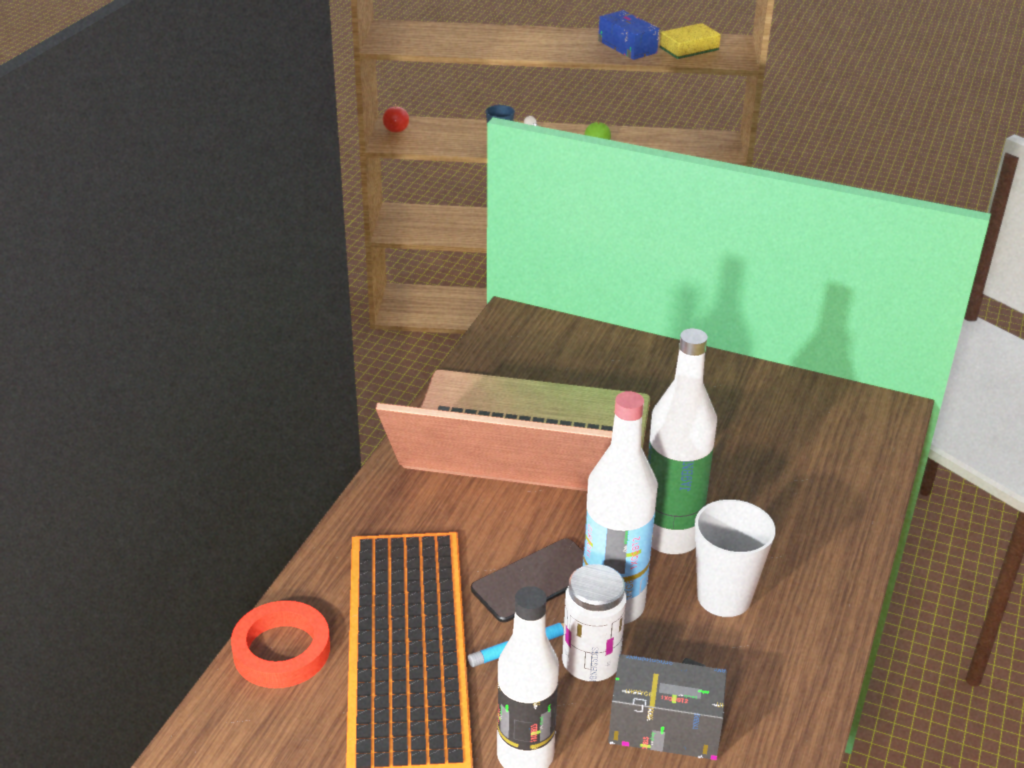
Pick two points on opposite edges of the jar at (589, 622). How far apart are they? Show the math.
Real size ≈ 6.4 cm
Edge pixels: (565, 620), (623, 625)
Size in pixels = √((623 - 565)² + (625 - 620)²) = 58 px
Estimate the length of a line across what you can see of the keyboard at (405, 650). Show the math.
Real size ≈ 12.9 cm
Edge pixels: (349, 650), (464, 650)
Size in pixels = 464 - 349 = 115 px
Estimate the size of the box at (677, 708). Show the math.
Real size ≈ 11.3 cm
Edge pixels: (612, 698), (722, 715)
Size in pixels = √((722 - 612)² + (715 - 698)²) = 111 px
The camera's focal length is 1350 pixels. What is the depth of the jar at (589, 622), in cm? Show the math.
Depth = focal length × real size / size in pixels = 1350 × 6.4 / 58 = 149.0 cm
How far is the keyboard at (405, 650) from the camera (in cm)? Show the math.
Depth = focal length × real size / size in pixels = 1350 × 12.9 / 115 = 151.4 cm
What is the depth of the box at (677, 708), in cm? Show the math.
Depth = focal length × real size / size in pixels = 1350 × 11.3 / 111 = 137.4 cm
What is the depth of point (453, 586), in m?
1.601
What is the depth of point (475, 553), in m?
1.666
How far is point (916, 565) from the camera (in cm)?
278.4
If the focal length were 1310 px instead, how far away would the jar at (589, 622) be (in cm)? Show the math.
Depth = focal length × real size / size in pixels = 1310 × 6.4 / 58 = 144.6 cm
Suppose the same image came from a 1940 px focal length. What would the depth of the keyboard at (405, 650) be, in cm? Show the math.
Depth = focal length × real size / size in pixels = 1940 × 12.9 / 115 = 217.6 cm
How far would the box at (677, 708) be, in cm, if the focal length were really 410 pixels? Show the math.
Depth = focal length × real size / size in pixels = 410 × 11.3 / 111 = 41.7 cm
